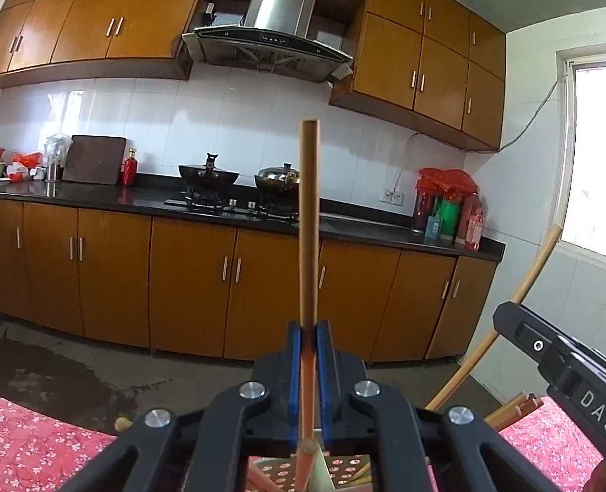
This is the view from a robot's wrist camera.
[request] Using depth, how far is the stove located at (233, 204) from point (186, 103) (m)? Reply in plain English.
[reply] The estimated distance from point (186, 103) to the stove located at (233, 204) is 0.78 metres.
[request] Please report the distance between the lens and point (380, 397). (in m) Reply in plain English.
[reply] The camera sees point (380, 397) at a depth of 0.07 metres.
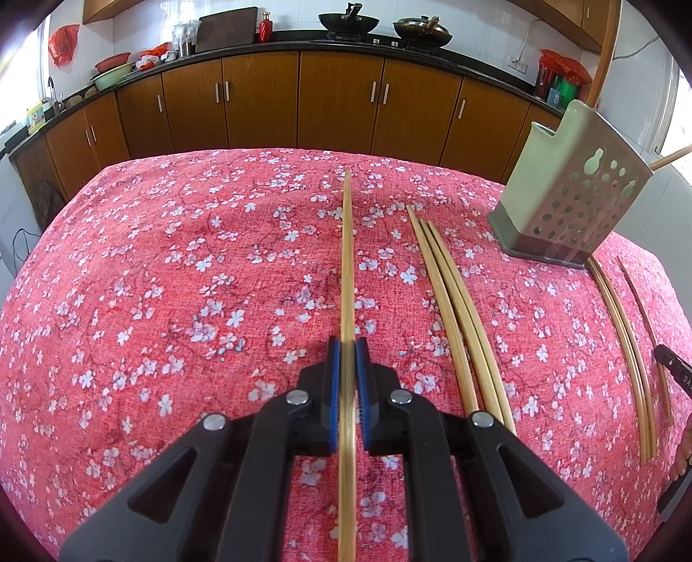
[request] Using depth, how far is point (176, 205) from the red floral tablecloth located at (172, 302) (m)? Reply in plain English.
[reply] The estimated distance from the red floral tablecloth located at (172, 302) to point (176, 205) is 0.11 metres.
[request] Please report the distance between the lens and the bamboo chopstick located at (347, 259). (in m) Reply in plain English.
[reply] The camera sees the bamboo chopstick located at (347, 259) at a depth of 0.16 metres.
